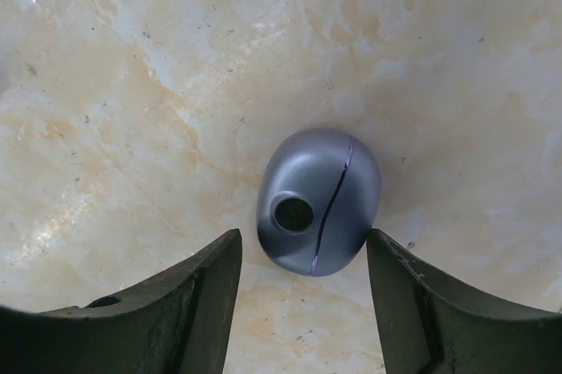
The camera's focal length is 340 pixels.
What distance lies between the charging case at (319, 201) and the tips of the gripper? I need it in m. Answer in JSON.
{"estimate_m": 0.026}
